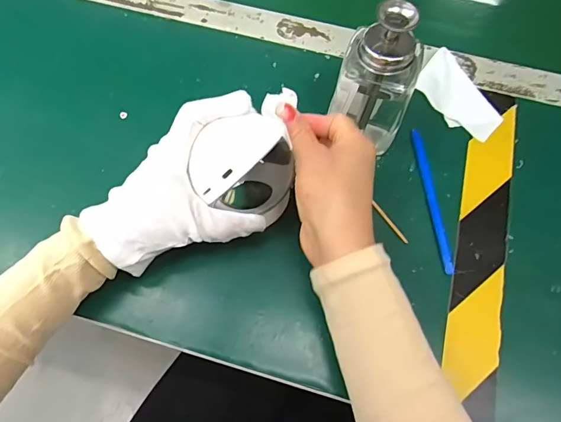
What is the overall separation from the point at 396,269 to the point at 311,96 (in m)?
0.18

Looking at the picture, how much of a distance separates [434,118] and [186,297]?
0.890 feet

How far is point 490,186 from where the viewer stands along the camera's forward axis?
1.164 feet

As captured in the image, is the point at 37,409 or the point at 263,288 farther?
the point at 37,409

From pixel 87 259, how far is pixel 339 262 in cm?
16.3

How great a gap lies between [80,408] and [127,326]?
885 millimetres

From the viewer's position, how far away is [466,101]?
389mm

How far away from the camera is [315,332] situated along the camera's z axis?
30.2cm

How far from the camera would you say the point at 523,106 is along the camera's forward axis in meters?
0.39

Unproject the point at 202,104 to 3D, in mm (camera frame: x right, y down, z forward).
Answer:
(-53, -73, 283)

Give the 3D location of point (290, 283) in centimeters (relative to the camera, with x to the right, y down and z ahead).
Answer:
(0.7, 5.5, 31.8)

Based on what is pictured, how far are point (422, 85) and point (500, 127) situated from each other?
8.0 centimetres

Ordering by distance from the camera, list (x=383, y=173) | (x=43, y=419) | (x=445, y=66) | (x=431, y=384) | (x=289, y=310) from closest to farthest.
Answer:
(x=431, y=384), (x=289, y=310), (x=383, y=173), (x=445, y=66), (x=43, y=419)

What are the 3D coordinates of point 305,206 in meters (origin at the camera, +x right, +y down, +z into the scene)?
(0.016, -0.003, 0.261)

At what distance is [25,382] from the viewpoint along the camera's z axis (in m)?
1.00

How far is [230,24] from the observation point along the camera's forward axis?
430 mm

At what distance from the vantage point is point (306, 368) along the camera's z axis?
29.5cm

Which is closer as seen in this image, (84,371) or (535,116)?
(535,116)

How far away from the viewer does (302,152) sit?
27.8 cm

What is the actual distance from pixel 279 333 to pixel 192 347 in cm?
6.4

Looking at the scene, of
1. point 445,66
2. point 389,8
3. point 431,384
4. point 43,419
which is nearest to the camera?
point 431,384

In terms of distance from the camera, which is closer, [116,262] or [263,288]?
[116,262]

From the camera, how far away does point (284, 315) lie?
30.8 centimetres
